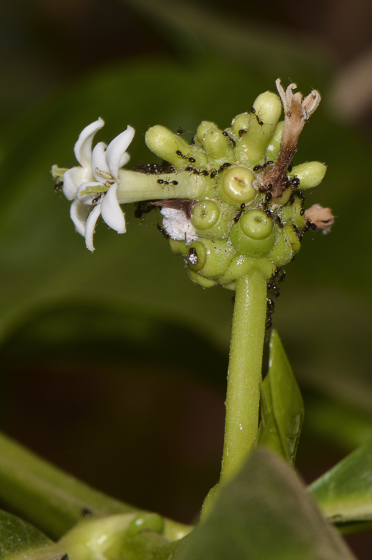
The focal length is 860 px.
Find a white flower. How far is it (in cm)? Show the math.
Position in the image: (99, 187)
Opposite edges: (89, 248), (101, 118)
Apparent size = √((101 - 89)² + (248 - 118)²) = 131 px
Physical size ≈ 1.5 cm
Depth = focal length × physical size / apparent size = 860 × 1.5 / 131 = 9.8 cm
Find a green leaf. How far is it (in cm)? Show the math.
Position in the image: (280, 404)
Opposite edges: (275, 330), (287, 460)
Apparent size = √((287 - 275)² + (460 - 330)²) = 131 px
Physical size ≈ 1.5 cm
Depth = focal length × physical size / apparent size = 860 × 1.5 / 131 = 9.8 cm
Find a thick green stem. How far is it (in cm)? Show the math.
Position in the image: (244, 370)
Opposite edges: (224, 481), (254, 269)
Apparent size = √((254 - 224)² + (481 - 269)²) = 214 px
Physical size ≈ 2.4 cm
Depth = focal length × physical size / apparent size = 860 × 2.4 / 214 = 9.6 cm
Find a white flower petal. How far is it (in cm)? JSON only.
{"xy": [118, 150], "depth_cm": 9.7}
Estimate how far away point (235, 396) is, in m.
0.095
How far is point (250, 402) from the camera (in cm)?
9.5
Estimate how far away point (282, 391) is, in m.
0.098
